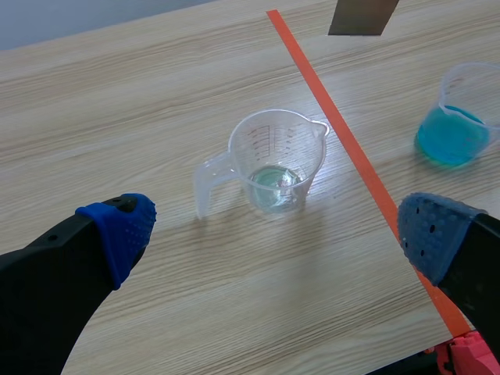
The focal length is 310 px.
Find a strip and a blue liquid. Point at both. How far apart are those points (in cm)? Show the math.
Strip: pixel (451, 316), depth: about 30.0 cm
Blue liquid: pixel (450, 138), depth: about 34.6 cm
Gap in the image plane: about 18.7 cm
Depth gap = 34.6 - 30.0 = 4.6 cm
Straight-line distance = sqrt(gap in the image plane^2 + depth gap^2) = sqrt(18.7^2 + 4.6^2) = 19.3 cm
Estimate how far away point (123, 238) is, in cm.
9.6
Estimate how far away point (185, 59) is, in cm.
47.6
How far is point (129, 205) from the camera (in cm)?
10.0
